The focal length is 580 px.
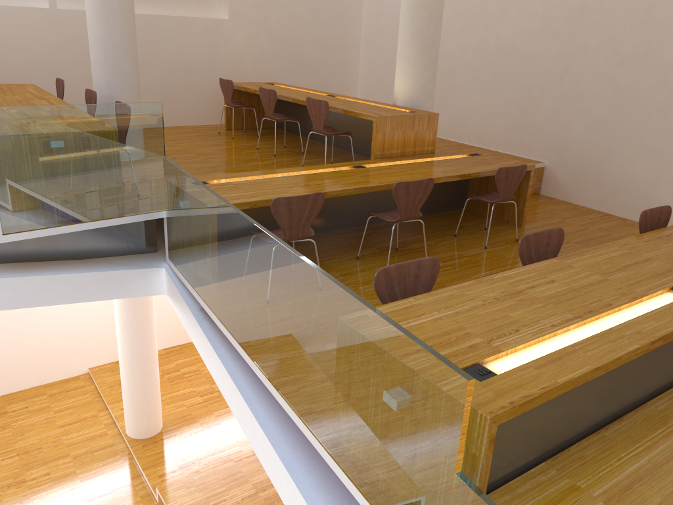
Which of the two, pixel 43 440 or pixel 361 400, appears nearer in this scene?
pixel 361 400

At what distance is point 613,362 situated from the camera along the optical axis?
6.88 ft

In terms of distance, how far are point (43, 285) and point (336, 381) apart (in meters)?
2.50

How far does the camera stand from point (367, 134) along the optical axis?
6.44m

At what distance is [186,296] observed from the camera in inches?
159

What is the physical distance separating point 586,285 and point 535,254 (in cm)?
48

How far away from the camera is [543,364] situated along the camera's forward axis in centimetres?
203

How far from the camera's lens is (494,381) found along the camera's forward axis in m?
1.92

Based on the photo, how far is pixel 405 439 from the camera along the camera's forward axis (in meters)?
1.92

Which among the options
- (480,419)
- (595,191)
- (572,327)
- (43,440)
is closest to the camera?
(480,419)

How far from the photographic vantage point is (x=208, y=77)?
25.9 ft

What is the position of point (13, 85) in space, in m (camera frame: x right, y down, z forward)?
(-3.38, -1.75, 6.10)

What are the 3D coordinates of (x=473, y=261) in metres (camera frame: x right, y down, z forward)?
(1.09, 0.07, 4.65)

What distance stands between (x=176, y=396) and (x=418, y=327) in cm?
619

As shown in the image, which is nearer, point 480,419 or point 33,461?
point 480,419

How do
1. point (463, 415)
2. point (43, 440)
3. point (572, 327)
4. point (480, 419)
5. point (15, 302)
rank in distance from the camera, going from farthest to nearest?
point (43, 440)
point (15, 302)
point (572, 327)
point (480, 419)
point (463, 415)

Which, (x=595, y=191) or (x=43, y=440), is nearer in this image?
(x=595, y=191)

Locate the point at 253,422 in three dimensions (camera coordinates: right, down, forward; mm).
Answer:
(-438, 894, 3068)

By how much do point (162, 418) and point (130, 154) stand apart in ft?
14.2

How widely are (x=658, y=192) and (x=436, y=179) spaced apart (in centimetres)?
257

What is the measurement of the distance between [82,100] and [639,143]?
628 cm

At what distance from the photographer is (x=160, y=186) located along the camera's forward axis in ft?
13.7

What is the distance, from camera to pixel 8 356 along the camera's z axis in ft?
24.7
